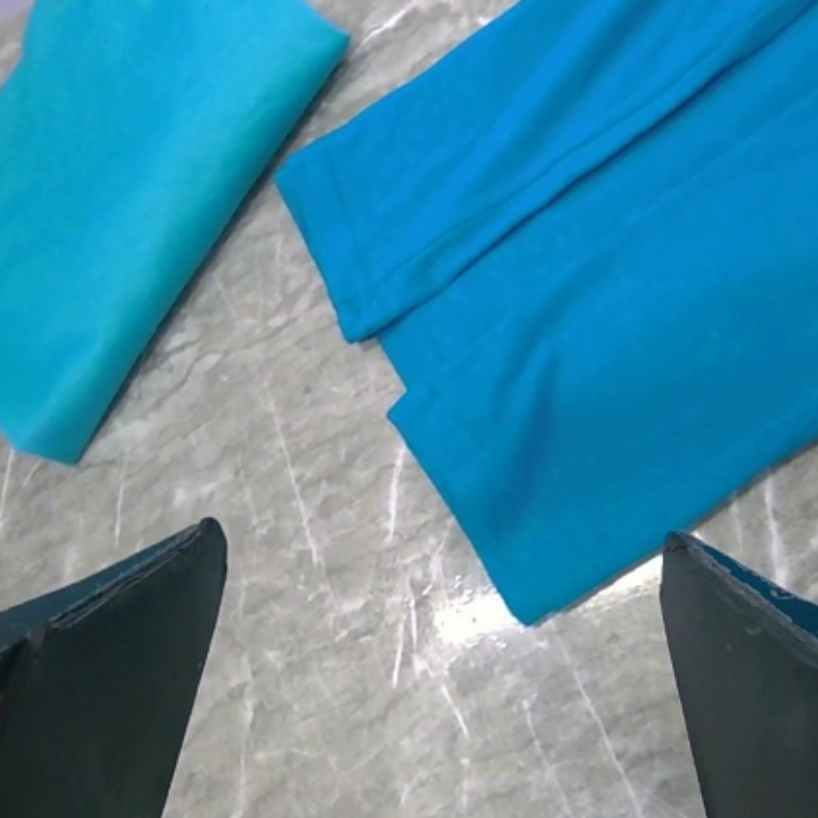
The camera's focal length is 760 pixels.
Relative to the jaws, the side-to-side position of the teal cloth located at (35, 262) is 21.3 cm to the left.
The teal cloth located at (35, 262) lies ahead of the gripper tips, along the gripper axis, by 22.8 cm.
